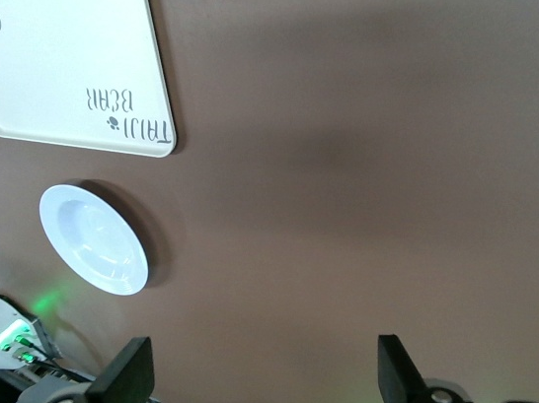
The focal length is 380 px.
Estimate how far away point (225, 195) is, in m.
0.508
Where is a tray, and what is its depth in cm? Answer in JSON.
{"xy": [68, 68], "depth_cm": 49.9}
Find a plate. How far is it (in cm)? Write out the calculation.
Pixel: (90, 235)
Endpoints: (45, 191), (141, 288)
Apparent size = sqrt((141 - 45)^2 + (288 - 191)^2) = 136 px
Real size: about 21.6 cm
Depth = focal length * real size / apparent size = 380 * 21.6 / 136 = 60.4 cm
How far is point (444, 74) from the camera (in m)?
0.338
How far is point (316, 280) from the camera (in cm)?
52.1
